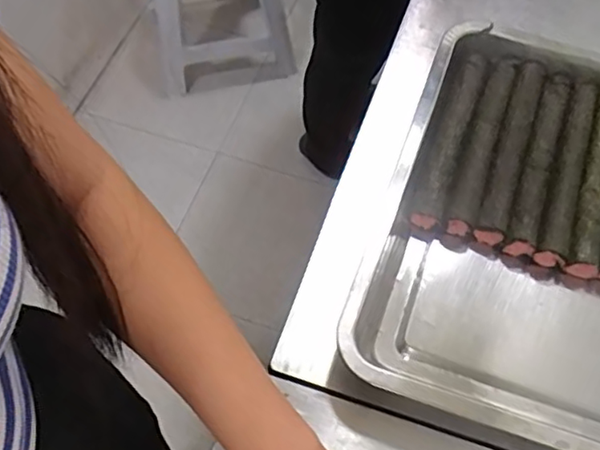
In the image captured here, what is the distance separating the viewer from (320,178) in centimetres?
149.4

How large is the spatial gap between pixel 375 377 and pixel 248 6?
4.793ft

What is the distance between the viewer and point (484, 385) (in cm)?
48.0

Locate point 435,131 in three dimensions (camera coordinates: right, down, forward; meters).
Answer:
(0.129, -0.088, 0.577)

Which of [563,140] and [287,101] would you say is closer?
[563,140]

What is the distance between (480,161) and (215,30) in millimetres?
1408

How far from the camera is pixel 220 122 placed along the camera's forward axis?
63.58 inches

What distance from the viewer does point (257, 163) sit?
5.114 ft

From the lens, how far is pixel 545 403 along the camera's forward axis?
470 mm

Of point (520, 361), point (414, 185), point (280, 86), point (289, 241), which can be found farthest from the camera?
point (280, 86)

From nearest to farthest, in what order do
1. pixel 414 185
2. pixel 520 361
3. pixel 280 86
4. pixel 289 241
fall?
1. pixel 520 361
2. pixel 414 185
3. pixel 289 241
4. pixel 280 86

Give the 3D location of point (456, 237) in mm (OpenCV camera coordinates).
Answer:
(142, 11, 545)

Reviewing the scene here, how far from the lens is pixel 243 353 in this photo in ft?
1.21

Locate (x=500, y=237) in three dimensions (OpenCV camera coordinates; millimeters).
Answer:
(174, 10, 522)

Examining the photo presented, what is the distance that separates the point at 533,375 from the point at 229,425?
0.870 feet

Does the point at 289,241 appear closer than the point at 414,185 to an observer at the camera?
No

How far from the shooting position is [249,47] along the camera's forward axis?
5.395 feet

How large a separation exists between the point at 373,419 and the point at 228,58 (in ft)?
4.47

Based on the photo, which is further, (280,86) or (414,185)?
(280,86)

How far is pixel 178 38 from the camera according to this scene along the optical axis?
60.19 inches

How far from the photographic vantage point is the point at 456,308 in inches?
20.32

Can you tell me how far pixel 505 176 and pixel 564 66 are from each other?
0.453 ft

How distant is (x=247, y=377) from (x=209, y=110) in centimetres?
134.4
